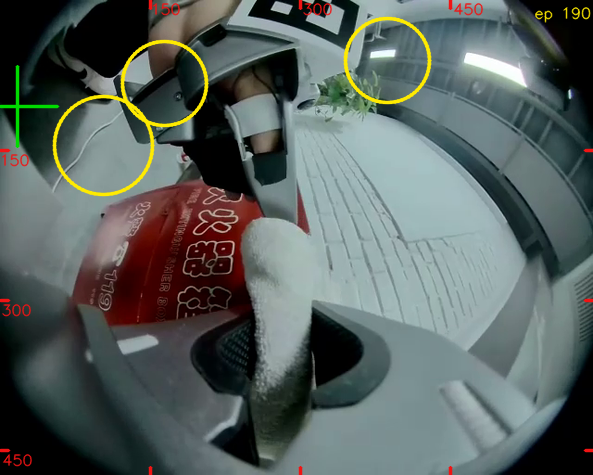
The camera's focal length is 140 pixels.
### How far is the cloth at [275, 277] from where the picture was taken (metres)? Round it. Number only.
0.08

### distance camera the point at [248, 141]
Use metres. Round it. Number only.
0.07

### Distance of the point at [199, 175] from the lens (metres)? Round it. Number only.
0.58

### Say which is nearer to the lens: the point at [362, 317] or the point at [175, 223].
point at [362, 317]

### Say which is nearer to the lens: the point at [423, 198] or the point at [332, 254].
point at [332, 254]

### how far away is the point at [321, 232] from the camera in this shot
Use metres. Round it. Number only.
0.47

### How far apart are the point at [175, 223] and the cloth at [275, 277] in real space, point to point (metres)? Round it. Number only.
0.22

